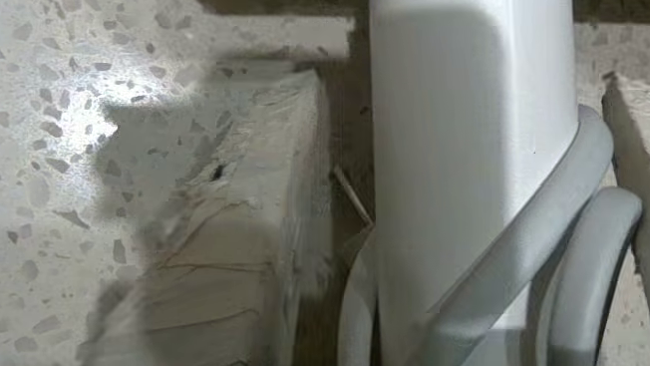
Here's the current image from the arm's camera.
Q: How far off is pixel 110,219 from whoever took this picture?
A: 135 mm.
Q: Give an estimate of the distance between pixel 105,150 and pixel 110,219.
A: 14 mm.
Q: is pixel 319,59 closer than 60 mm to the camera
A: No.
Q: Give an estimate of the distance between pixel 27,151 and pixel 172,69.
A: 31 mm.
